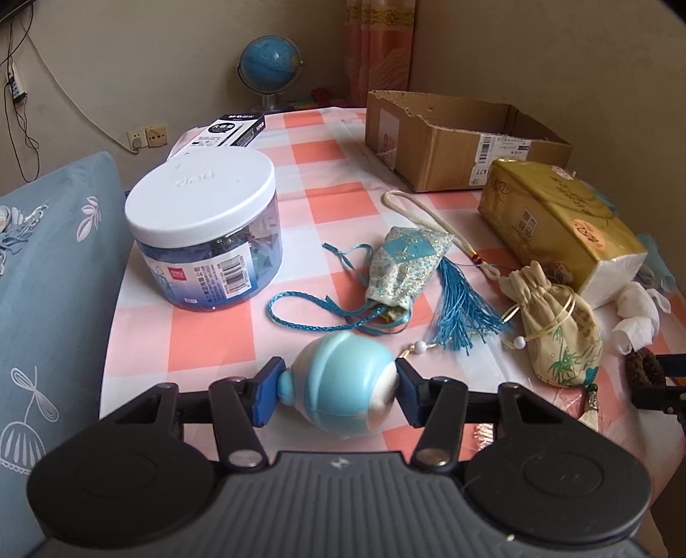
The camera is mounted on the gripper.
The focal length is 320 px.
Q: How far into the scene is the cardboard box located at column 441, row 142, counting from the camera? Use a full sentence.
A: Along the camera's viewing axis, the cardboard box located at column 441, row 142 is 25cm out.
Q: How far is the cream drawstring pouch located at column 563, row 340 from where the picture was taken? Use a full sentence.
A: The scene depth at the cream drawstring pouch located at column 563, row 340 is 16cm.
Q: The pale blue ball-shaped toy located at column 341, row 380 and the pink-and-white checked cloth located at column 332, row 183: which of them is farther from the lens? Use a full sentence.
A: Of the pale blue ball-shaped toy located at column 341, row 380 and the pink-and-white checked cloth located at column 332, row 183, the more distant from the viewpoint is the pink-and-white checked cloth.
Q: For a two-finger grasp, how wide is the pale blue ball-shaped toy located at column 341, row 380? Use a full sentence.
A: The real-world width of the pale blue ball-shaped toy located at column 341, row 380 is close to 4cm.
